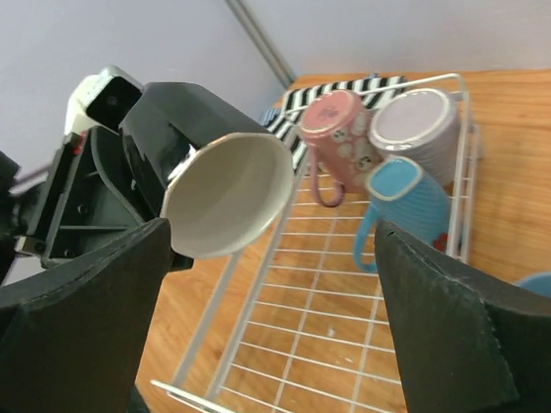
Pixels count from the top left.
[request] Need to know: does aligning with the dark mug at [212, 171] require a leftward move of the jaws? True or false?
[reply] True
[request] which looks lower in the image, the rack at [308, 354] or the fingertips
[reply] The rack at [308, 354] is lower in the image.
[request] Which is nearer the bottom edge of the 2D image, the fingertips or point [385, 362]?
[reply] Point [385, 362] is nearer the bottom of the 2D image than the fingertips.
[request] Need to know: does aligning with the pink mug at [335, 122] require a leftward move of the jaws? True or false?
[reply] False
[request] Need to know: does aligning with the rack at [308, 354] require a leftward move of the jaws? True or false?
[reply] False
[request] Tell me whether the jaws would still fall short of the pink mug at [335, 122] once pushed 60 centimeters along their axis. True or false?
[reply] False
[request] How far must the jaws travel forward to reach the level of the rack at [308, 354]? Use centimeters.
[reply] 5.6 centimeters from the fingertips.
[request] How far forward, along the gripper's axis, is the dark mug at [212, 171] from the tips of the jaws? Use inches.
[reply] Roughly 2.3 inches ahead of the tips.
